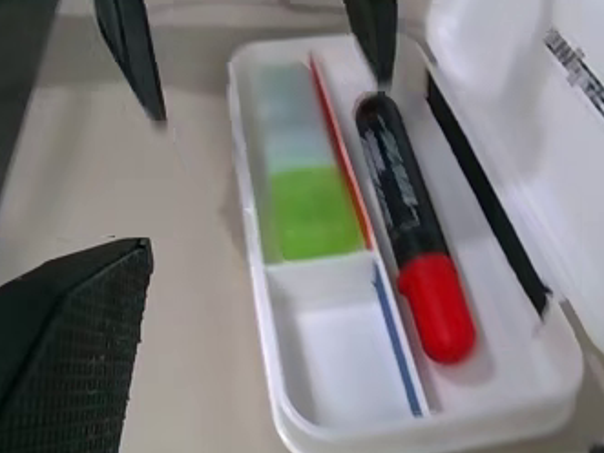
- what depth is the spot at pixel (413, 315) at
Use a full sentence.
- Judging by eye, the spot at pixel (413, 315) is 0.221 m from the camera.
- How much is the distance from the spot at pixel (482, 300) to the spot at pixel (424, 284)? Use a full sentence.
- From the spot at pixel (482, 300) to the spot at pixel (424, 284) it is 0.027 m.
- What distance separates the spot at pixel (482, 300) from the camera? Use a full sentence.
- From the lens, the spot at pixel (482, 300) is about 0.233 m away.
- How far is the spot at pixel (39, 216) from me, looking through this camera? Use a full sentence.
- Looking through the camera, the spot at pixel (39, 216) is about 0.272 m away.
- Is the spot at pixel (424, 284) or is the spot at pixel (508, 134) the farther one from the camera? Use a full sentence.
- Comparing the spot at pixel (508, 134) and the spot at pixel (424, 284), the more distant object is the spot at pixel (508, 134).
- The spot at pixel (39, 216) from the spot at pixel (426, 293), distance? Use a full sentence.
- The distance separating the spot at pixel (39, 216) and the spot at pixel (426, 293) is roughly 0.148 m.
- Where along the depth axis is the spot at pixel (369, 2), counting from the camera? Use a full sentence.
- Judging by eye, the spot at pixel (369, 2) is 0.245 m from the camera.
